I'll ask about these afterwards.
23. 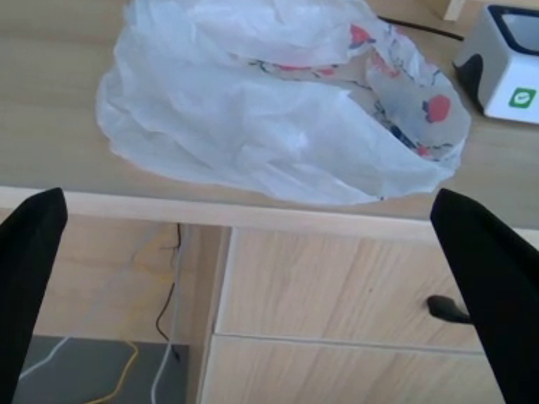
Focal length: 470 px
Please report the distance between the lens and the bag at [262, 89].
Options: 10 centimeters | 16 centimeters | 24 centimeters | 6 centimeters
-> 24 centimeters
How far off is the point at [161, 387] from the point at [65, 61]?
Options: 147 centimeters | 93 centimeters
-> 93 centimeters
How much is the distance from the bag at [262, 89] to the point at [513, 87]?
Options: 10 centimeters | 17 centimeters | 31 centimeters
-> 31 centimeters
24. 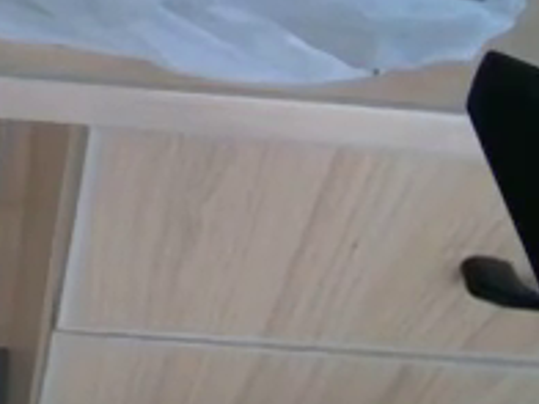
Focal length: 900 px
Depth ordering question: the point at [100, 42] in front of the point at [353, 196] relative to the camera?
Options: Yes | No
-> Yes
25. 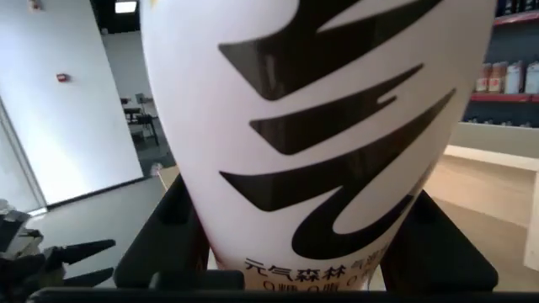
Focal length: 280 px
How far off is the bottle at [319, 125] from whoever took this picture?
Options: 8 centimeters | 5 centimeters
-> 5 centimeters
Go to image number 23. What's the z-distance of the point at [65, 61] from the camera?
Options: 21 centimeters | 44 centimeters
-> 44 centimeters
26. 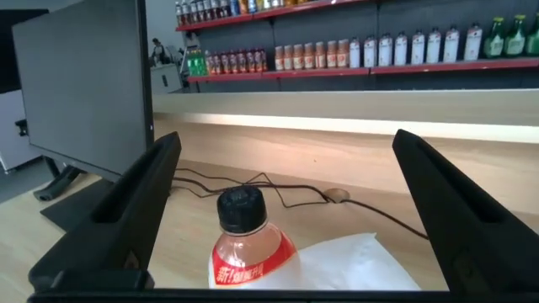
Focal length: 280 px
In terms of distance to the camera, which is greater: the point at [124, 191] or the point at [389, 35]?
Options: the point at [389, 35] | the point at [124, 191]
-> the point at [389, 35]
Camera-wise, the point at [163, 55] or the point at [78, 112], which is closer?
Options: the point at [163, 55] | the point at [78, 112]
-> the point at [78, 112]
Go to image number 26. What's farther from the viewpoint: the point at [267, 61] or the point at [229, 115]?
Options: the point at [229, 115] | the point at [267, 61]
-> the point at [267, 61]
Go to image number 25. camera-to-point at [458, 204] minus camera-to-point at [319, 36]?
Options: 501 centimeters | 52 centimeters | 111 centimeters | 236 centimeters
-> 52 centimeters
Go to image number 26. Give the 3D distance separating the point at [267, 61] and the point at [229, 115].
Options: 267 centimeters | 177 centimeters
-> 177 centimeters
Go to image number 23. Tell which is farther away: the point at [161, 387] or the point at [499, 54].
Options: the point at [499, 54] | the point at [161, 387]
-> the point at [161, 387]
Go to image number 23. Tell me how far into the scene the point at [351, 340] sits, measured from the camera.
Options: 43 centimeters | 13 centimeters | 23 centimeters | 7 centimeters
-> 43 centimeters
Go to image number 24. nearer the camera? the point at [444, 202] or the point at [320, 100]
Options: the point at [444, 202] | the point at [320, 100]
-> the point at [320, 100]
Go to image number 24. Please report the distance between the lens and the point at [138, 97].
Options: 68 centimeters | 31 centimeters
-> 31 centimeters
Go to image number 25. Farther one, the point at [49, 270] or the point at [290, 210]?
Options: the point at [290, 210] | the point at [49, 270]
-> the point at [49, 270]
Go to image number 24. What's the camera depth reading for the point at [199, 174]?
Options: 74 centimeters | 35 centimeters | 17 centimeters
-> 35 centimeters
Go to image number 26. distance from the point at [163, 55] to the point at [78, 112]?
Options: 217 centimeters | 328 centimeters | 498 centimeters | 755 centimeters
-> 328 centimeters
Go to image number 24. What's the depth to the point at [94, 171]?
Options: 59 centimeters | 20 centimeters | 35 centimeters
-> 35 centimeters
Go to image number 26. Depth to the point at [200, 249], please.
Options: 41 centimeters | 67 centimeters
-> 41 centimeters
